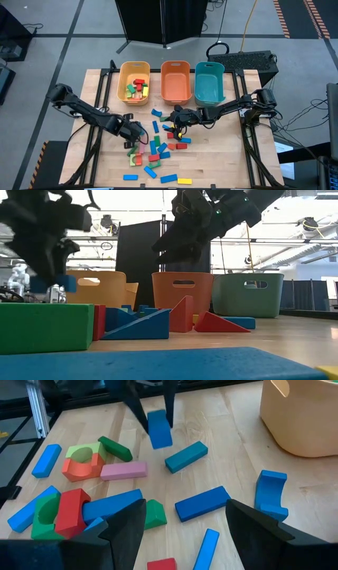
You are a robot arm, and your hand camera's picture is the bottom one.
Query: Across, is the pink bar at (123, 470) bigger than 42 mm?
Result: No
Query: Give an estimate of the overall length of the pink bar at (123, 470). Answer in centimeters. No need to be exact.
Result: About 8 cm
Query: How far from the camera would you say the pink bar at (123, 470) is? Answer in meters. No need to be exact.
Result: About 0.28 m
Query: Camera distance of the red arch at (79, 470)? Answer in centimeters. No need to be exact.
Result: About 29 cm
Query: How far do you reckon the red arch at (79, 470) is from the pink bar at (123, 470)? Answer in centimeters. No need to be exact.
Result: About 8 cm
